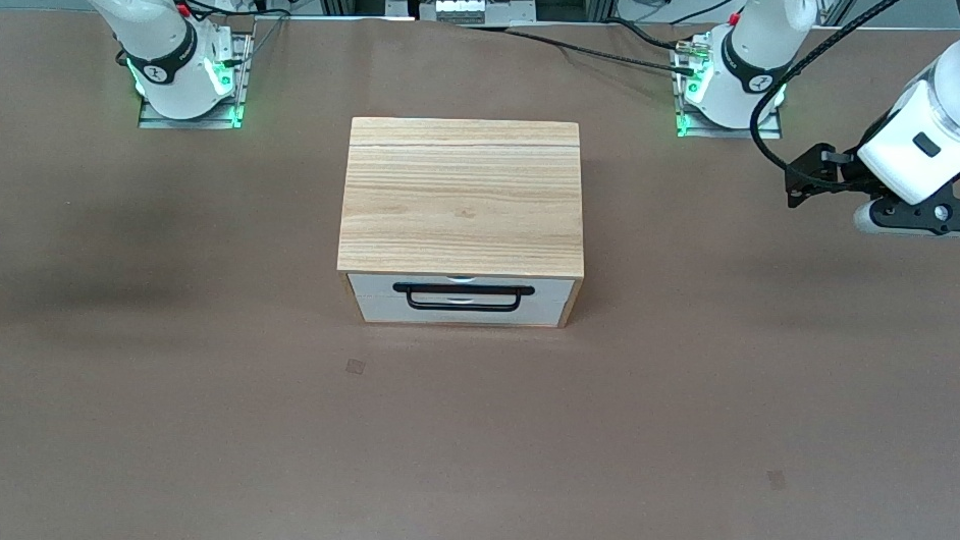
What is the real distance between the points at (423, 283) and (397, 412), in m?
0.23
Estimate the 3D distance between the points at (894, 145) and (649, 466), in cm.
64.1
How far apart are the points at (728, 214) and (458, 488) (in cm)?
68.7
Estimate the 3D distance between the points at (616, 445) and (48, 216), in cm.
107.9
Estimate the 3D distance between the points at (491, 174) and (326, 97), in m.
0.49
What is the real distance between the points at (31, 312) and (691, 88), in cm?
126.5
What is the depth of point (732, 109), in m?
1.23
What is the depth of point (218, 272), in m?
1.17
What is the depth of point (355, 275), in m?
0.96
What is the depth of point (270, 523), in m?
1.03
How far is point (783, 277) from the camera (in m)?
1.16
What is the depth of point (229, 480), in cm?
104.8
